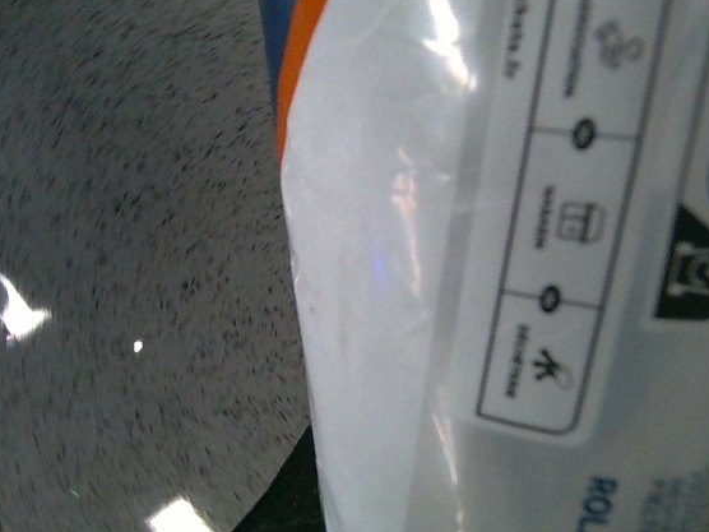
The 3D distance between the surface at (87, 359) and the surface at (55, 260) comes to 42 mm.
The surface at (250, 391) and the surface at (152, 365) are 41 mm apart.
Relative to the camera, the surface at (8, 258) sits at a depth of 208 mm.
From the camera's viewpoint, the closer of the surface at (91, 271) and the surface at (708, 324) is the surface at (708, 324).
